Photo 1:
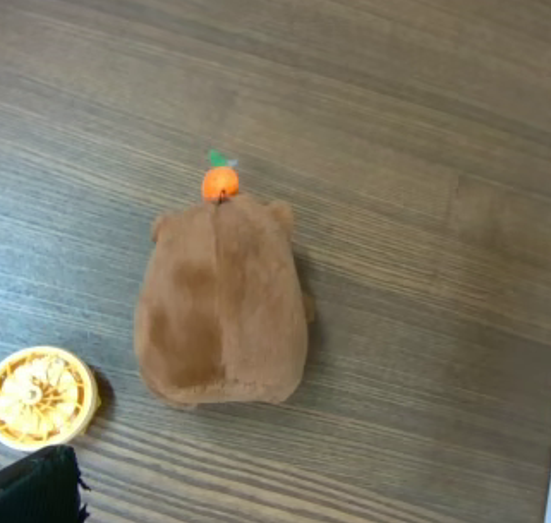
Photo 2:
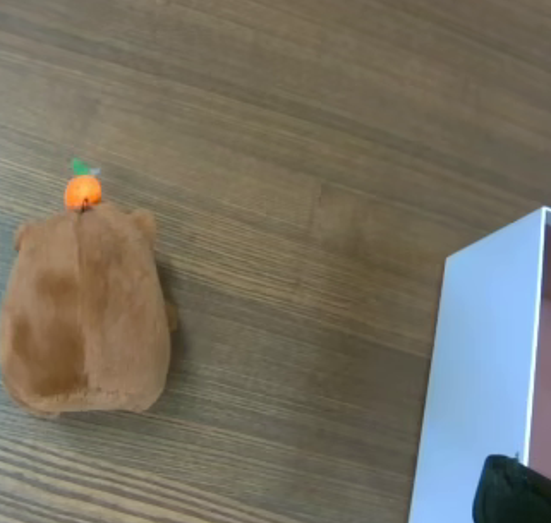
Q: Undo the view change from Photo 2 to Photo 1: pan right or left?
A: right
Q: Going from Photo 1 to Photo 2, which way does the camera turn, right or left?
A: right
